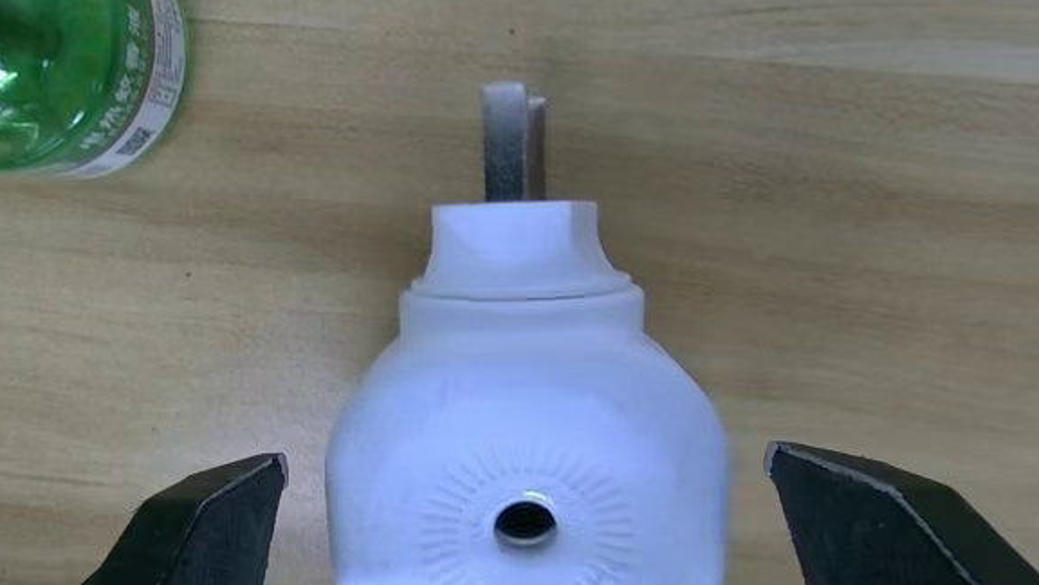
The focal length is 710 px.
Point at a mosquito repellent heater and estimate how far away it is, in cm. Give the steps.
Position in the image: (527, 517)
Opposite edges: (356, 397), (706, 397)
Size in pixels = 706 - 356 = 350 px
True size ≈ 4.6 cm
Depth = focal length × true size / size in pixels = 710 × 4.6 / 350 = 9.3 cm
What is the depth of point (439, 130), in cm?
13.5
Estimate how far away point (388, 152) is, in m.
0.14
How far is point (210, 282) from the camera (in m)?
0.14
